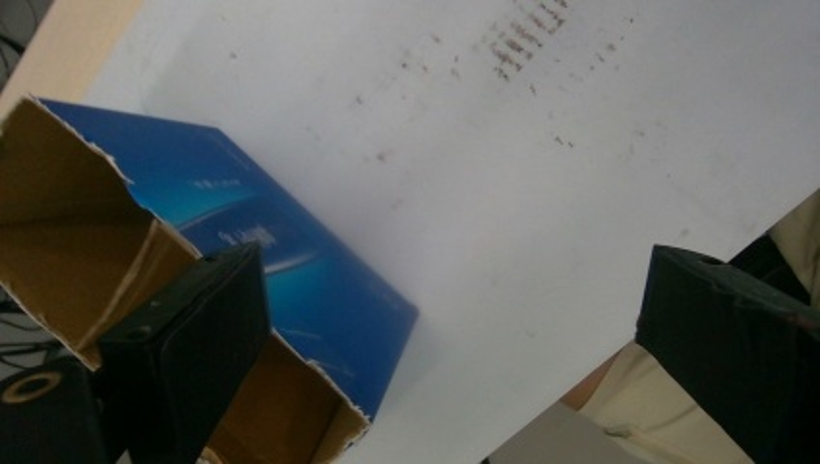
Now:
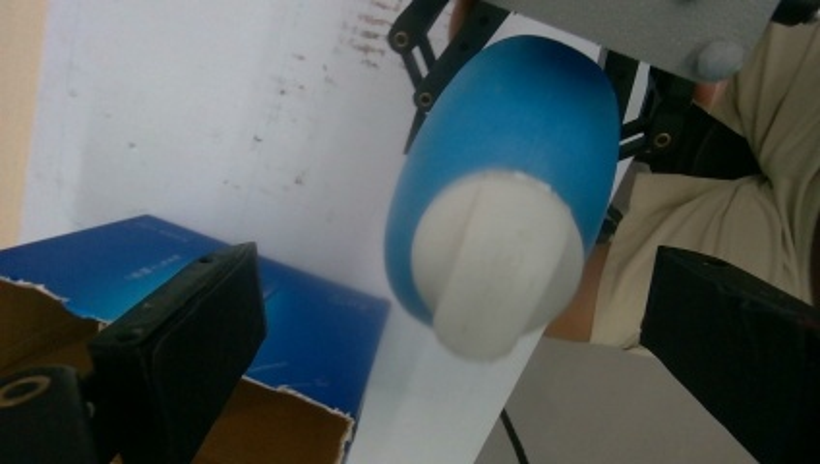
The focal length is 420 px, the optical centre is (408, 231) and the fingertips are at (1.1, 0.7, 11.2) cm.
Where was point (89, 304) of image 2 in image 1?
[151, 196]
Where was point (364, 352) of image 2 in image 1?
[388, 354]
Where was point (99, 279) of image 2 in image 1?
[164, 174]
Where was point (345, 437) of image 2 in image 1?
[352, 438]
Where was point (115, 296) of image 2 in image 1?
[175, 197]
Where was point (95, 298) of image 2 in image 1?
[157, 192]
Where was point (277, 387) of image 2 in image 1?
[307, 360]
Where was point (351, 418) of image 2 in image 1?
[368, 421]
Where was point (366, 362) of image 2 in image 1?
[389, 366]
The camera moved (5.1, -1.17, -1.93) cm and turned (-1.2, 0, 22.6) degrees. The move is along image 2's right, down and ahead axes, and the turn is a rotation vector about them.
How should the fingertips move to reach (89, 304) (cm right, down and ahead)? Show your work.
Match in image 1: (151, 196)
Lens distortion: small
Without the rotation = (151, 196) rotated by (1.2, 0, -22.6) degrees = (156, 289)
Parallax in x = 156 - 89 = 67 px
Pixels from centre = 156 - 408 = -252 px
Depth = (focal length * move right - pixels from centre * move ahead) / parallax = (420 * 5.1 - (-252) * (-1.93)) / 67 = (2142 - 486.36) / 67 = 1655.64 / 67 = 24.7 cm
Right of the camera: about -19.0 cm
Down from the camera: about 4.3 cm
From the fingertips = (right, down, depth) - fingertips = (-19.0, 4.3, 24.7) - (1.1, 0.7, 11.2) = (-20.1, 3.6, 13.5) cm
Would closing now pinch that exact spot? no
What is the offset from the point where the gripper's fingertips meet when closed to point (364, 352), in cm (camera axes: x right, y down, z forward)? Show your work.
Match in image 1: (388, 354)
Lens distortion: small
Without the rotation = (388, 354) rotated by (1.2, 0, -22.6) degrees = (435, 343)
Parallax in x = 435 - 364 = 71 px
Pixels from centre = 435 - 408 = 27 px
Depth = (focal length * move right - pixels from centre * move ahead) / parallax = (420 * 5.1 - 27 * (-1.93)) / 71 = (2142 - (-52.11)) / 71 = 2194.11 / 71 = 30.9 cm
Right of the camera = (x - centre x) * depth / focal length = (364 - 408) * 30.9 / 420 = -3.2 cm
Down from the camera = (y - centre y) * depth / focal length = (352 - 231) * 30.9 / 420 = 8.9 cm
From the fingertips = (right, down, depth) - fingertips = (-3.2, 8.9, 30.9) - (1.1, 0.7, 11.2) = (-4.3, 8.2, 19.7) cm
Would closing now pinch that exact spot? no
